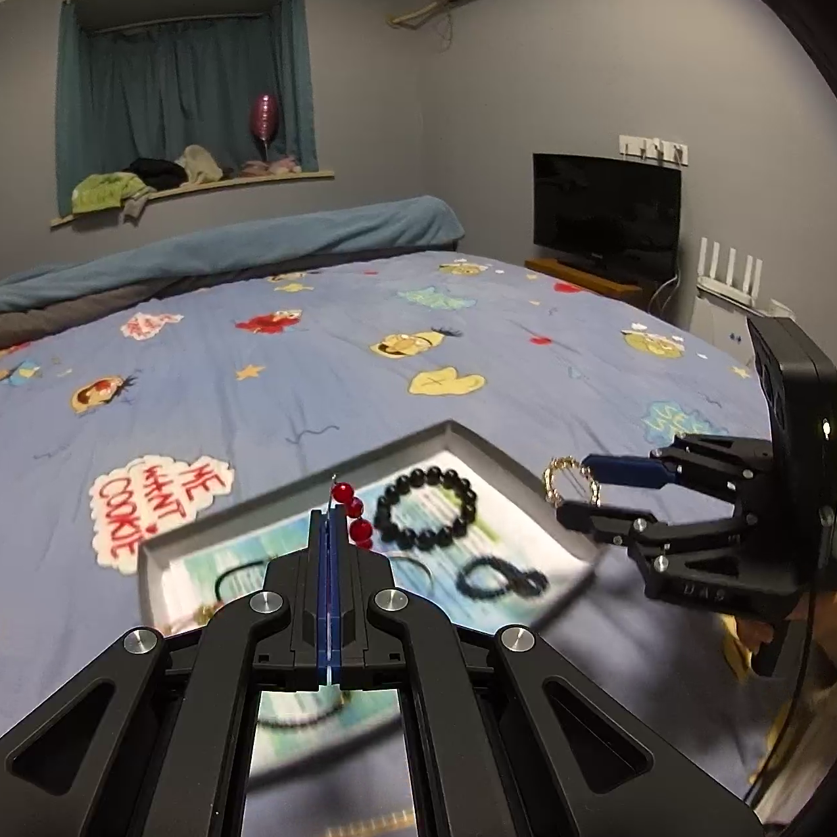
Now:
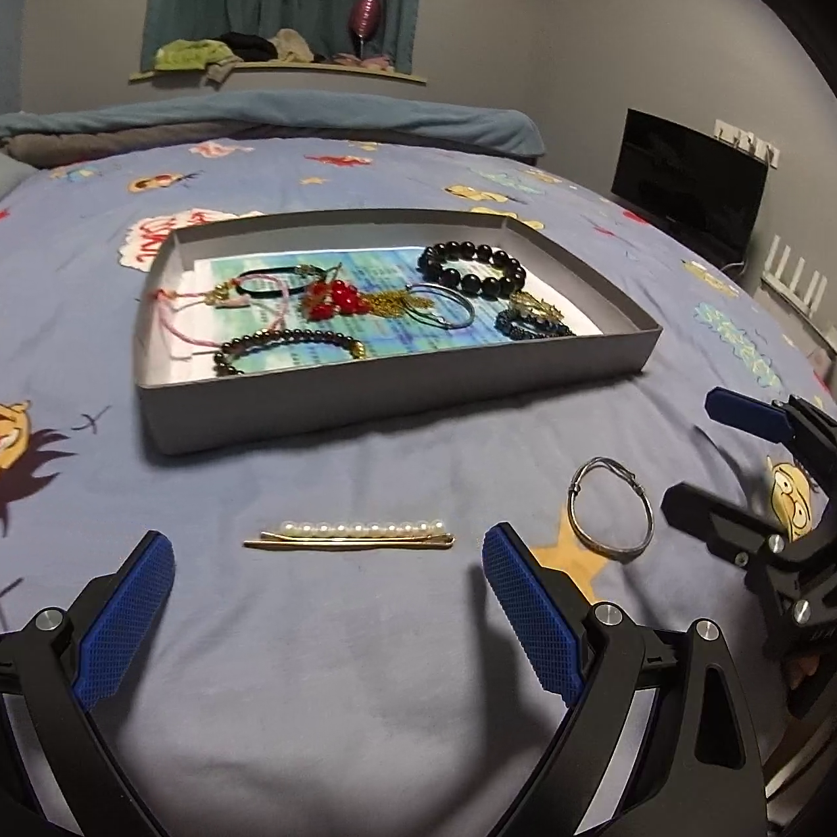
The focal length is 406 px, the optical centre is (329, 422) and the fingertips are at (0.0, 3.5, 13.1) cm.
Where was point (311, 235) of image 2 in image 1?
[272, 511]
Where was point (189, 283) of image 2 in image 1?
[172, 595]
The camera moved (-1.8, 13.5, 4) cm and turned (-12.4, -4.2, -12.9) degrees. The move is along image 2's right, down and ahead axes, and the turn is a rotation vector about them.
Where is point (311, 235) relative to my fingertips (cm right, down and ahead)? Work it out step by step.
Match in image 1: (272, 511)
Lens distortion: too large to triangulate
Depth by eye ≈ 28.7 cm
Right of the camera ≈ -1.4 cm
Down from the camera ≈ -14.3 cm
From the fingertips = (right, down, depth) - fingertips = (-1.4, -14.3, 28.7) - (0.0, 3.5, 13.1) = (-1.4, -17.8, 15.6) cm
Would closing now pinch that exact spot? no
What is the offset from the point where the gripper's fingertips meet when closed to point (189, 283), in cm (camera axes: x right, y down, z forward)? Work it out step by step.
Match in image 1: (172, 595)
Lens distortion: too large to triangulate
Depth by eye ≈ 25.6 cm
Right of the camera ≈ -9.7 cm
Down from the camera ≈ -9.5 cm
From the fingertips = (right, down, depth) - fingertips = (-9.7, -9.5, 25.6) - (0.0, 3.5, 13.1) = (-9.7, -13.0, 12.5) cm
Would closing now pinch that exact spot? no
